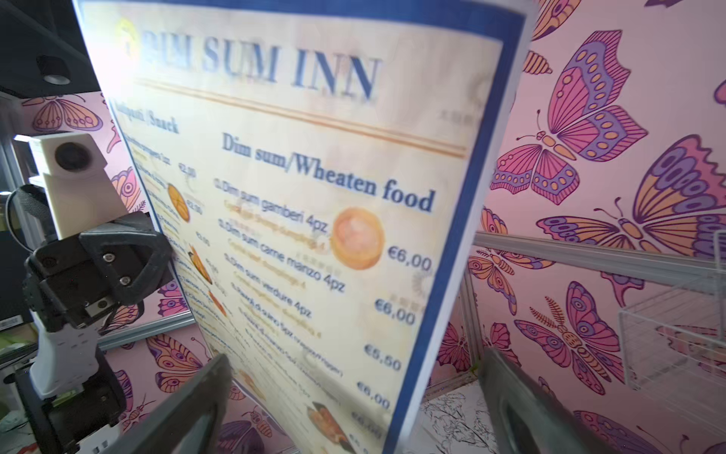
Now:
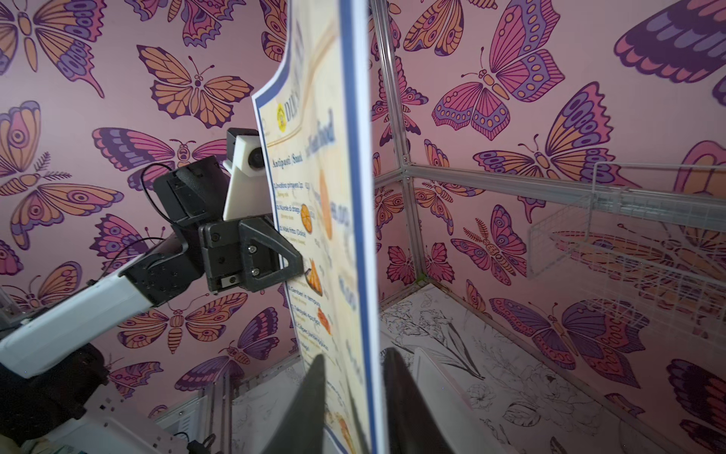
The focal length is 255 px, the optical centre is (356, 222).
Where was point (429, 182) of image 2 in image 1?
[485, 250]
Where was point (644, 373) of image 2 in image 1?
out of view
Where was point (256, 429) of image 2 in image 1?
out of view
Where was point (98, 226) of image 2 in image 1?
hidden
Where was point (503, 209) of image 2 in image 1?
[581, 287]
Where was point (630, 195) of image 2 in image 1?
out of view
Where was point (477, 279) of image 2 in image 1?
[553, 378]
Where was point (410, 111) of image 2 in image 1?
hidden
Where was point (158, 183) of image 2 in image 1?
moved
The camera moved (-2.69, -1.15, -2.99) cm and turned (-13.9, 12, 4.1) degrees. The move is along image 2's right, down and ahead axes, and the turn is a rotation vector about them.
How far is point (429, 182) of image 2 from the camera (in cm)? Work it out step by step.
In image 1: (485, 250)
Lens distortion: small
With the camera's turn undone = (485, 250) rotated by (13.9, -12, -4.1) degrees = (423, 181)
Shift in x = 423 − 429 = -6 px, too small to triangulate
Depth ≈ 79.8 cm
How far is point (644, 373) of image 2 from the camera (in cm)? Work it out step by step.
In image 1: out of view, so can't triangulate
Depth ≈ 44.9 cm
